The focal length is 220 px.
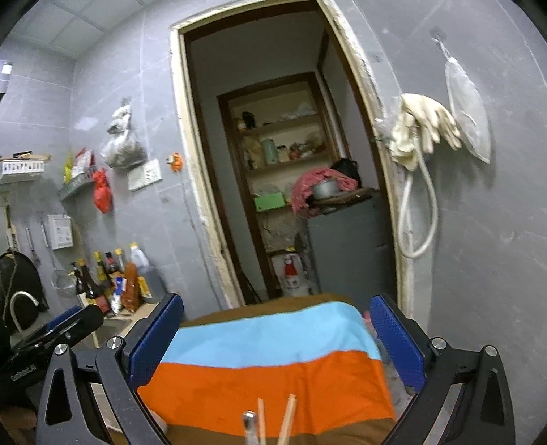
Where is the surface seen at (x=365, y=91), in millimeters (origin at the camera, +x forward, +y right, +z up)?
(700, 352, 511)

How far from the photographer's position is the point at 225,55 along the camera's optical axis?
160.5 centimetres

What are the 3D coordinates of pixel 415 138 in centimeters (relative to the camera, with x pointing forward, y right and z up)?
(53.6, 42.5, 25.9)

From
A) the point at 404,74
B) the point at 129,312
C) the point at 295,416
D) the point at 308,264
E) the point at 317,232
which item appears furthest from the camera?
the point at 308,264

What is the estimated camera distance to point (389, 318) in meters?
0.086

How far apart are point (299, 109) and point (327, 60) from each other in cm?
58.8

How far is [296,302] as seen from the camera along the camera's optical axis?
531 mm

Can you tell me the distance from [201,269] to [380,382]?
2.420ft

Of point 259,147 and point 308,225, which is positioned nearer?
point 308,225

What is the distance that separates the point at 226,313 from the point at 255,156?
168.8cm

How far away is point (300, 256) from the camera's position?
184.6 centimetres

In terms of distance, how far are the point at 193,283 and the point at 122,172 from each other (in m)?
0.577

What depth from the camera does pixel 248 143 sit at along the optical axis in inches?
78.96

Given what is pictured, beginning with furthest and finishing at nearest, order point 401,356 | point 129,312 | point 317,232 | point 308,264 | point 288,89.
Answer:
point 288,89
point 308,264
point 317,232
point 129,312
point 401,356

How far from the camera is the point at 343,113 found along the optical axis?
1.529m

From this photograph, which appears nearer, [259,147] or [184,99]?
[184,99]

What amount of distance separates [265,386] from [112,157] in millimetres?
908

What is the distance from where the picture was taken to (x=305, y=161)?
2055 millimetres

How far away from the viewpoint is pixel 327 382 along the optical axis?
11.16 inches

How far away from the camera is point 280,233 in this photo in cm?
211.7

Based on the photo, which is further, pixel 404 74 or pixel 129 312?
pixel 129 312

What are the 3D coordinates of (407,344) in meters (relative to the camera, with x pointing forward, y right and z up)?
(0.067, 0.054, -0.048)

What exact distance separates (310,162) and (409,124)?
1550 millimetres
